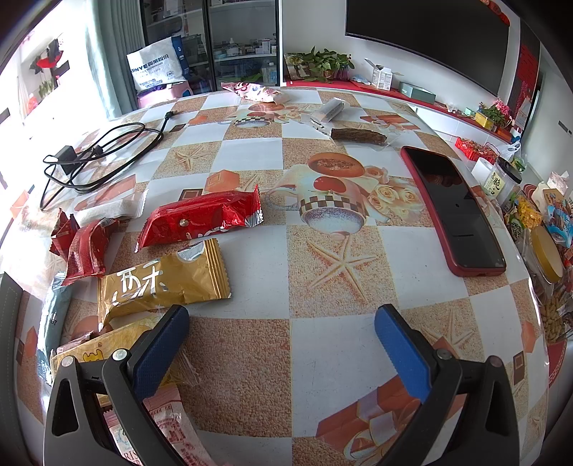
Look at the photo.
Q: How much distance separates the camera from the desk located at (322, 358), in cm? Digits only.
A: 10.1
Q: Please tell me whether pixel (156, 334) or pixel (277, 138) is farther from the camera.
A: pixel (277, 138)
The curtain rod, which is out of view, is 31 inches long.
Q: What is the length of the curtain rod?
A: 31 inches
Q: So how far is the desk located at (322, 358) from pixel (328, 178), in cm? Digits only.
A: 14.1
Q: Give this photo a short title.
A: Snacks and phone on a patterned table
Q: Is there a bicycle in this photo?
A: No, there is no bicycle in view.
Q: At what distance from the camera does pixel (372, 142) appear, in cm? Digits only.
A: 22.2
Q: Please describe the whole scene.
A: A gripper with two dark fingers is over a table with a checkered cover showing starfish and cups. Wrapped snacks lie on the left, with a black cable behind them and a red-edged phone on the right. In the background are a green plant, a large dark screen and a glass-fronted cabinet.
